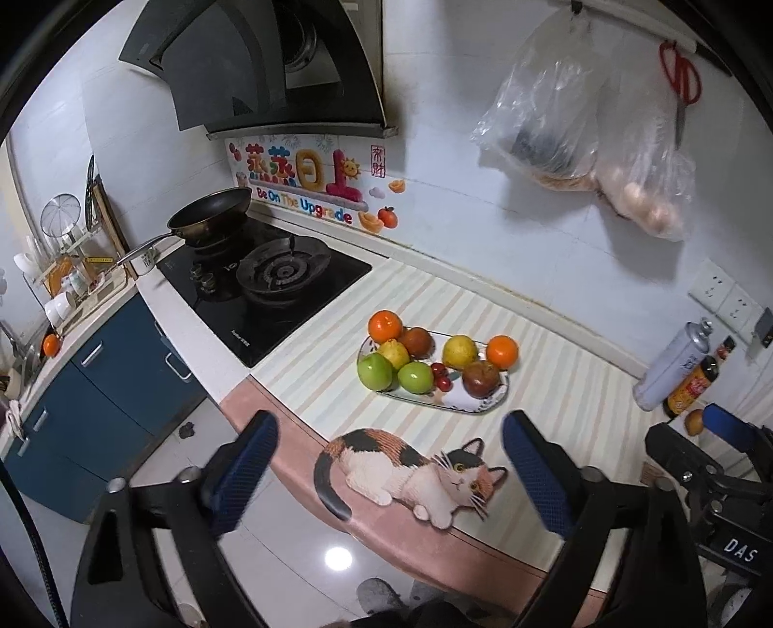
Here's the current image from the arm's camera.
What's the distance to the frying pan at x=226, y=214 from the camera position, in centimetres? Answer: approx. 74.5 centimetres
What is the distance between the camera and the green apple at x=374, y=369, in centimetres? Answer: approx. 45.9 centimetres
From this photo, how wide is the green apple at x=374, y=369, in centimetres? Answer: approx. 5.4 centimetres
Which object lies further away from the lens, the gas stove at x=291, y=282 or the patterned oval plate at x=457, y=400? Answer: the gas stove
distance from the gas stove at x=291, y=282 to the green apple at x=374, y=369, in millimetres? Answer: approx. 353 millimetres
